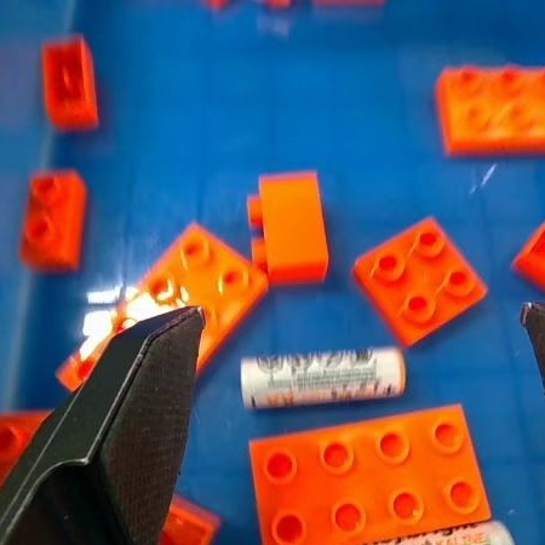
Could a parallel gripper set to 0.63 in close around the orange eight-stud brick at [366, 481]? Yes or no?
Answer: no
